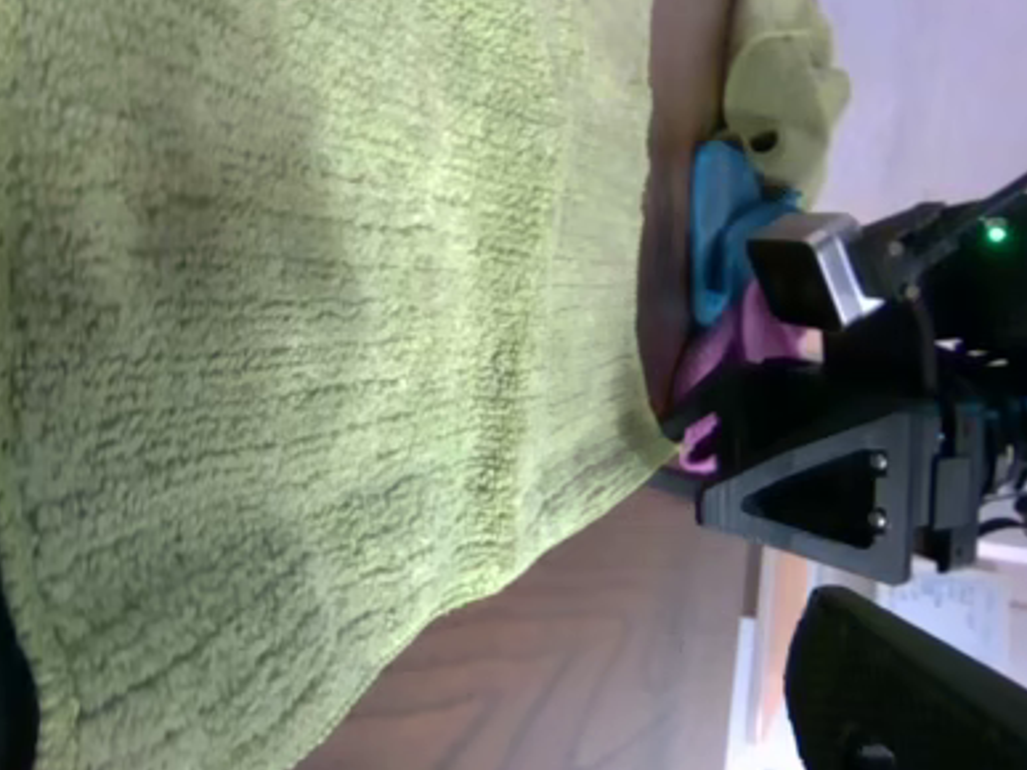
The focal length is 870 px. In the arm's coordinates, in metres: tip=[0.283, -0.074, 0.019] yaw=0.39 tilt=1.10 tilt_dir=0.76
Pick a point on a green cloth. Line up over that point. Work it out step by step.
Green cloth: pixel (314, 30)
Spot straight below the gripper: (150, 565)
Error right in the image ≈ 0.042 m
Error up in the image ≈ 0.075 m
Image right, in the arm's axes = (cos(yaw), sin(yaw)) = (cos(0.39), sin(0.39)) = (0.925, 0.380)
Image up, in the arm's axes = (-sin(yaw), cos(yaw)) = (-0.380, 0.925)
Move = error right × image right + error up × image up = 0.042 × (0.925, 0.380) + 0.075 × (-0.380, 0.925) = (0.010, 0.085) m
Goal = tip + move = (0.283, -0.074) + (0.010, 0.085) = (0.293, 0.011) m
Length of the move = √(0.010² + 0.085²) = 0.086 m
Lined up already (within 0.02 m)? 0.086 ≥ 0.02, so no
